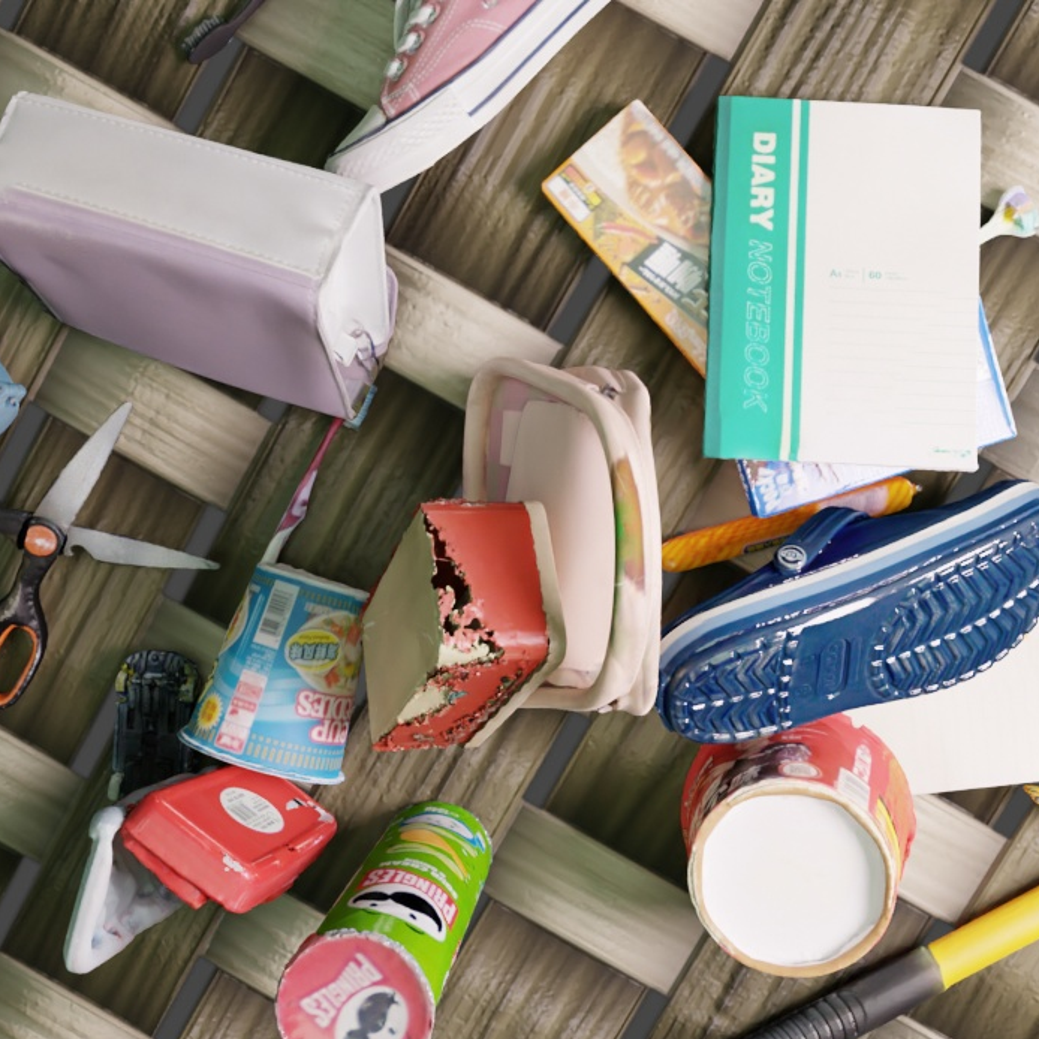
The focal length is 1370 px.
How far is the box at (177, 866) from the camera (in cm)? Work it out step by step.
Edges: (69, 924), (336, 821)
Actual size ≈ 15.4 cm
Size in pixels = √((336 − 69)² + (924 − 821)²) = 286 px
Distance = focal length × actual size ÷ size in pixels = 1370 × 15.4 ÷ 286 = 73.8 cm
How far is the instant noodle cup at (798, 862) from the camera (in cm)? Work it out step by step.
Edges: (816, 720), (816, 977)
Actual size ≈ 14.3 cm
Size in pixels = 977 − 720 = 257 px
Distance = focal length × actual size ÷ size in pixels = 1370 × 14.3 ÷ 257 = 76.2 cm
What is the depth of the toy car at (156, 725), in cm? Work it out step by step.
Edges: (156, 649), (147, 787)
Actual size ≈ 8.3 cm
Size in pixels = √((156 − 147)² + (787 − 649)²) = 138 px
Distance = focal length × actual size ÷ size in pixels = 1370 × 8.3 ÷ 138 = 82.4 cm
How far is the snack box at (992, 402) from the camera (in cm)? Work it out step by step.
Edges: (736, 463), (1002, 375)
Actual size ≈ 15.8 cm
Size in pixels = √((1002 − 736)² + (463 − 375)²) = 280 px
Distance = focal length × actual size ÷ size in pixels = 1370 × 15.8 ÷ 280 = 77.3 cm
